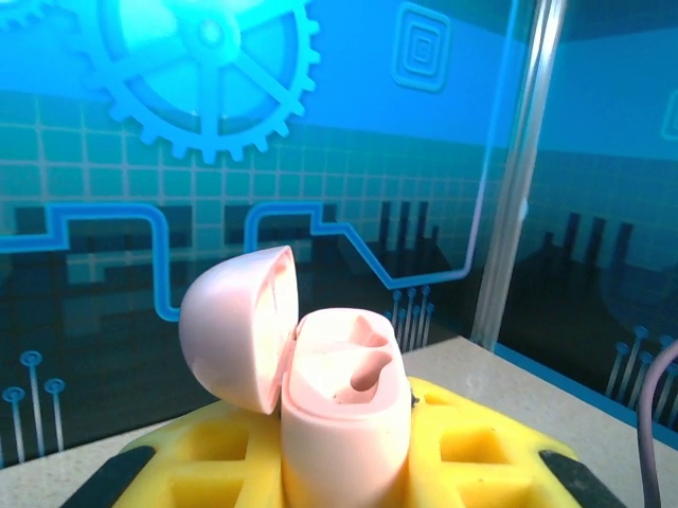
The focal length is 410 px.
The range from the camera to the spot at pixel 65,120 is 41 centimeters.
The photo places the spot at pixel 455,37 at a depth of 67 centimeters.
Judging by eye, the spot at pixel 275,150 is 55 centimeters from the camera.
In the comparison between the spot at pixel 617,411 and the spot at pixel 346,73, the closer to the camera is the spot at pixel 346,73.
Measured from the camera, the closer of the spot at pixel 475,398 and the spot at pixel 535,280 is the spot at pixel 475,398.
